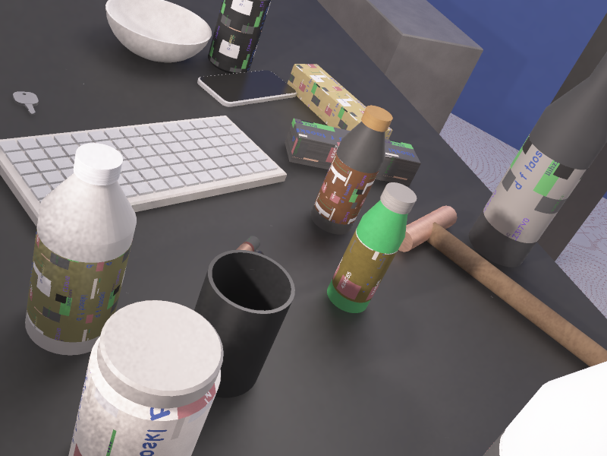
Between the bowl at (158,26) and the hammer at (500,283), the one lying at greater depth is the bowl.
The camera sees the key at (26,100) at a depth of 74.3cm.
The Euclidean distance from the point at (186,36) to the box at (327,97) measures 23.5cm.
Between the hammer at (500,283) and the bowl at (158,26), the distance is 62.1cm.
The distance of the point at (266,237) from the key at (26,100) is about 31.7cm.
